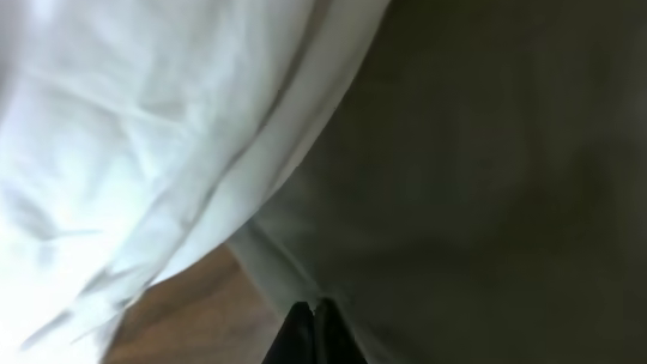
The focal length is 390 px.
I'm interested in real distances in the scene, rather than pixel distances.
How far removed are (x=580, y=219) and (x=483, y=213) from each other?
21 millimetres

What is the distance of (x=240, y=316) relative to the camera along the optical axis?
123 millimetres

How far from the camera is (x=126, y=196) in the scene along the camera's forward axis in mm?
122

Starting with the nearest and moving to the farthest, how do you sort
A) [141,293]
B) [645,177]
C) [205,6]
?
[645,177] → [205,6] → [141,293]

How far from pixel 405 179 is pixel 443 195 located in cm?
1.1

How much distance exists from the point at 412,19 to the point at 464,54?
0.052 ft

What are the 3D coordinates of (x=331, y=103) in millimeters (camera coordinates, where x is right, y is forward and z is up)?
(2, 108, 22)

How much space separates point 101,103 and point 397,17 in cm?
9.4

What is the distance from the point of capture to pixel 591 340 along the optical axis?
0.095m

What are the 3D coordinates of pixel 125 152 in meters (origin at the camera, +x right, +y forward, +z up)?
(-0.063, 0.121, 0.009)

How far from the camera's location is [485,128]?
9.8cm

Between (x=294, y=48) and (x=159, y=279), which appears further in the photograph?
(x=159, y=279)

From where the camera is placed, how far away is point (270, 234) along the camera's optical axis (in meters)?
0.117

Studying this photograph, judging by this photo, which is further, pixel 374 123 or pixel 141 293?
pixel 141 293

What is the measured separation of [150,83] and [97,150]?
2.8 centimetres

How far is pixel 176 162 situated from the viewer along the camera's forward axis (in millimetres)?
118

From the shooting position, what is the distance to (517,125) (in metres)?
0.096

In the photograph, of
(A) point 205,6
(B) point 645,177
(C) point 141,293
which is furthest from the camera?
(C) point 141,293

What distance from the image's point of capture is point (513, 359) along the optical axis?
0.101m

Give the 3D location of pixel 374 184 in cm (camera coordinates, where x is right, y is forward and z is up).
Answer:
(1.4, 10.7, -0.1)

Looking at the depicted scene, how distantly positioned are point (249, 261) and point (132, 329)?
2.25 inches

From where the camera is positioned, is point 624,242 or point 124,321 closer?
point 624,242

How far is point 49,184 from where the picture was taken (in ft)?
0.410
